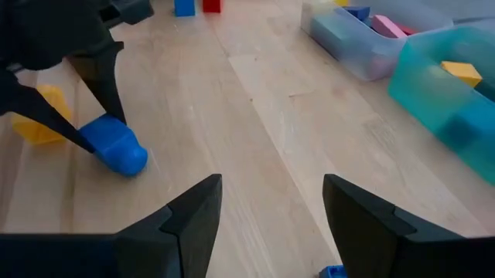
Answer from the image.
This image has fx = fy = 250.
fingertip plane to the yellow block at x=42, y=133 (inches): 5.0
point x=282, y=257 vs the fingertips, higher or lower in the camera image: lower
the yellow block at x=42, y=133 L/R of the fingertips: left
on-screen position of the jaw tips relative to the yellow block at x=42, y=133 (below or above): below
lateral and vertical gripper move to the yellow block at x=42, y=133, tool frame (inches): left 8.2, down 0.8
